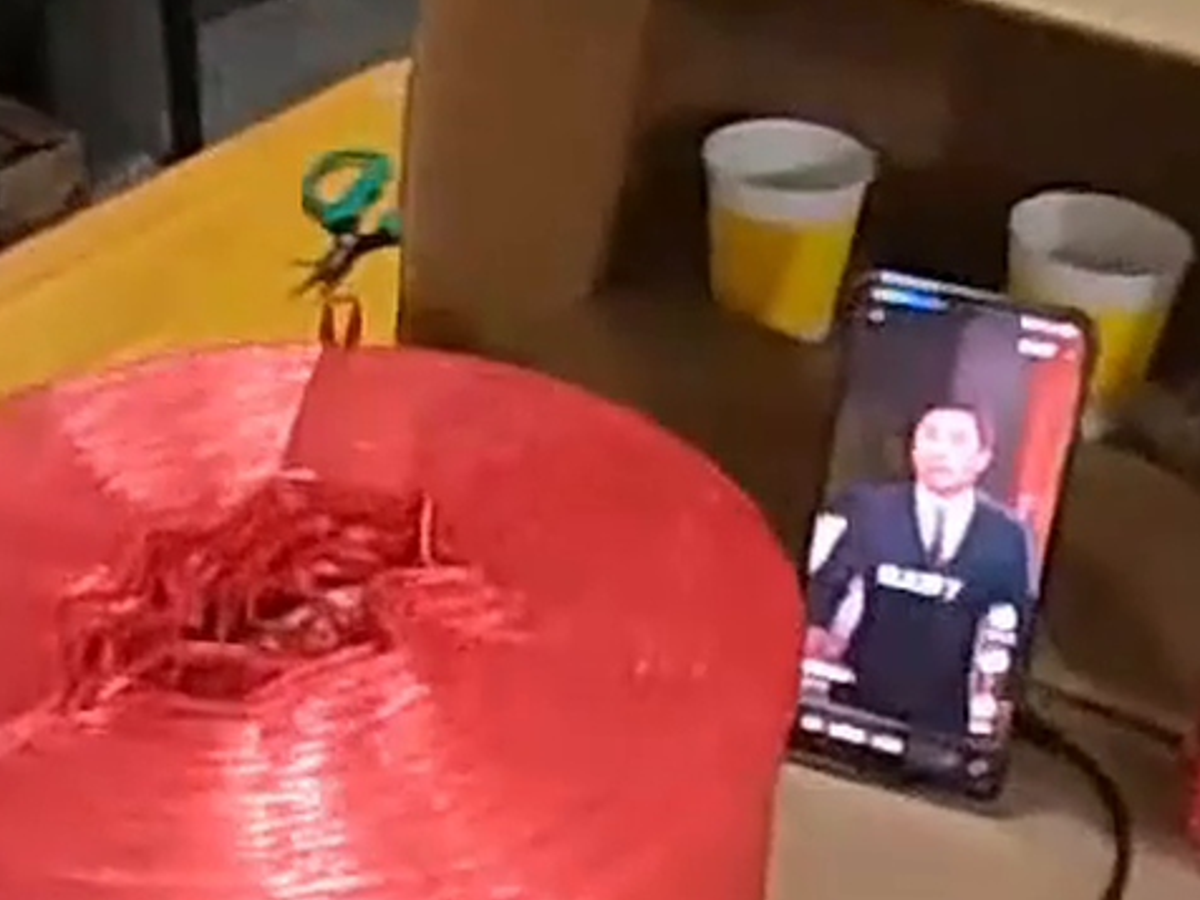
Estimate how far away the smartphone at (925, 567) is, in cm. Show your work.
Edges: (985, 291), (879, 774)
Real size across the line of sight ≈ 15.7 cm
Apparent size = √((985 - 879)² + (774 - 291)²) = 494 px
Focal length ≈ 2010 px
Depth = focal length · real size / apparent size = 2010 · 15.7 / 494 = 63.9 cm
